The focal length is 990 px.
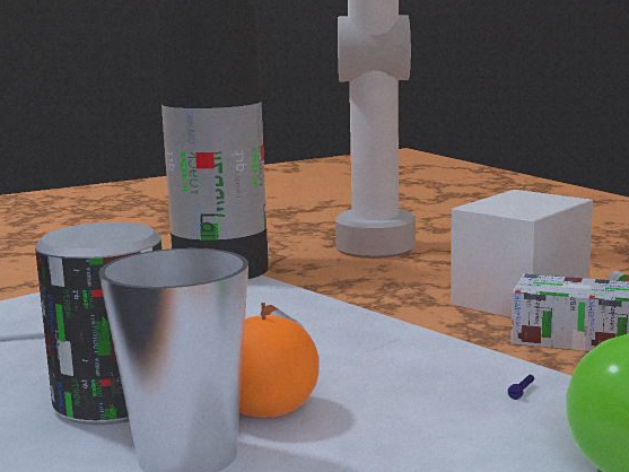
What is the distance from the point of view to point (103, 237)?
595 millimetres

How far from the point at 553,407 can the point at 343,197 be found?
66.4 centimetres

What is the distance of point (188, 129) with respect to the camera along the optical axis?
0.852 metres

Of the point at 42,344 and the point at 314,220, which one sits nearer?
the point at 42,344

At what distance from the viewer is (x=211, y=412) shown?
51.8cm

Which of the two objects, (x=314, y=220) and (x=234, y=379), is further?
(x=314, y=220)

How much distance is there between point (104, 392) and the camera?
0.588m

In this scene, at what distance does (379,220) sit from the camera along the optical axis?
3.117 ft

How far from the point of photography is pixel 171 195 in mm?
885

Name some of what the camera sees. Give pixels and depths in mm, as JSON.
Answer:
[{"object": "box", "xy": [516, 245], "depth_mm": 748}, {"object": "bolt", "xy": [520, 387], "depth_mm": 609}, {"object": "cup", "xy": [180, 355], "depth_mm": 501}]

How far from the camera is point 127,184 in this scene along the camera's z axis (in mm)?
1354

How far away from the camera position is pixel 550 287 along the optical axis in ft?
2.315

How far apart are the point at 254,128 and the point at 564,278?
305 millimetres

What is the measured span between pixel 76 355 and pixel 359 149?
0.431 meters

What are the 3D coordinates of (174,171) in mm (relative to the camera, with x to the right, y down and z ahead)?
(-122, -57, 872)

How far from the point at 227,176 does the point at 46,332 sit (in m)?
0.298

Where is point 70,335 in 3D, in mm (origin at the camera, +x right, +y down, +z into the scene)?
(-142, 59, 582)
